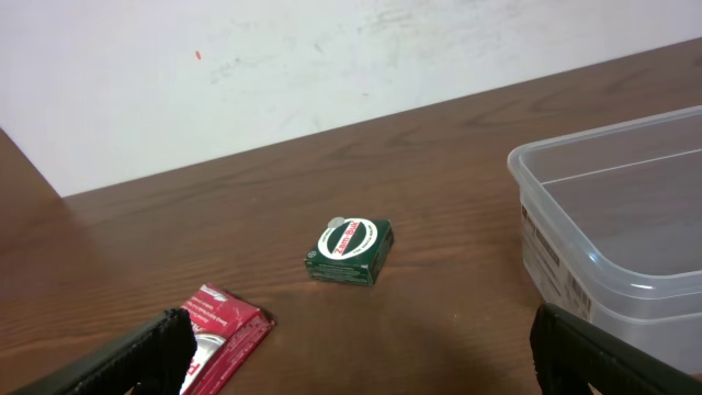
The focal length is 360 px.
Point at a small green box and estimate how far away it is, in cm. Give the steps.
Position in the image: (349, 251)
Edges: (314, 245), (387, 254)
Apparent size = √((387 - 314)² + (254 - 245)²) = 74 px
Actual size ≈ 6.7 cm
Depth = focal length · actual size / apparent size = 360 · 6.7 / 74 = 32.6 cm
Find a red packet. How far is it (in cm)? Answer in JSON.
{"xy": [225, 330], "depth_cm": 26.5}
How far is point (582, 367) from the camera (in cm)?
7.3
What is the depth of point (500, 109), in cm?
52.6
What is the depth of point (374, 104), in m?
0.59
